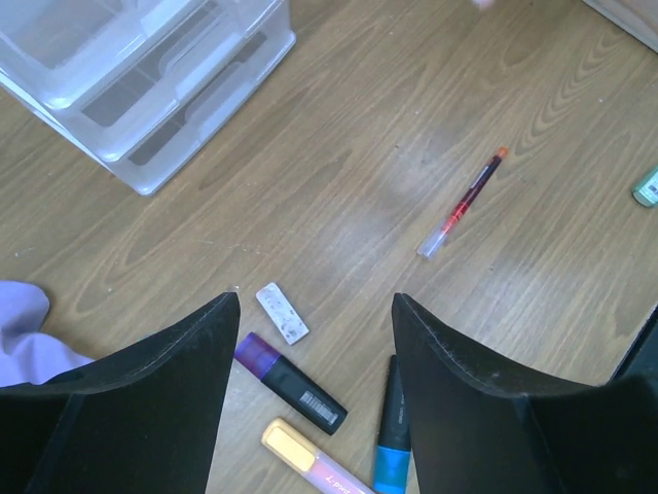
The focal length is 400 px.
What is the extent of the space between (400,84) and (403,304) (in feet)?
1.16

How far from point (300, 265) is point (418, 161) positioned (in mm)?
158

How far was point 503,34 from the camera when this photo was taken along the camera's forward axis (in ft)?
1.47

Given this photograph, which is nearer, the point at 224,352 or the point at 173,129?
the point at 224,352

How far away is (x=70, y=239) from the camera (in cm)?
36.9

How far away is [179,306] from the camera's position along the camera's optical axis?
35.6cm

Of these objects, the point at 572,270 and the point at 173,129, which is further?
the point at 572,270

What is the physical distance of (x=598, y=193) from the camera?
398mm

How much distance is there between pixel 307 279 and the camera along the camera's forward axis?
0.37 metres

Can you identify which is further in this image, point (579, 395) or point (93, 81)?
point (93, 81)

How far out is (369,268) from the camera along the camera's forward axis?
1.216 ft

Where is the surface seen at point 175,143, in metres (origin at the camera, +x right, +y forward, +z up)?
(-0.143, 0.367, 0.099)

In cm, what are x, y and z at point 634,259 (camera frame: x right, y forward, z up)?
(29.0, 38.1, -0.7)

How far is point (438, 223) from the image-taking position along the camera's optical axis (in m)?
0.38

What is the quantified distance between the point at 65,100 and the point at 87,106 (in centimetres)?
1.5

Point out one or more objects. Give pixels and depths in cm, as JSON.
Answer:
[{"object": "blue marker", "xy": [391, 432], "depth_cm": 32.0}, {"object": "purple-black marker", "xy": [293, 382], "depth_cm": 32.8}, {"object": "small white block", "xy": [282, 313], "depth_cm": 34.5}, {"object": "orange highlighter", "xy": [308, 462], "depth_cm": 31.0}]

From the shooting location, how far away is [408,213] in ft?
1.27

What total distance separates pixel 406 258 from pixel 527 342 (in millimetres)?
130
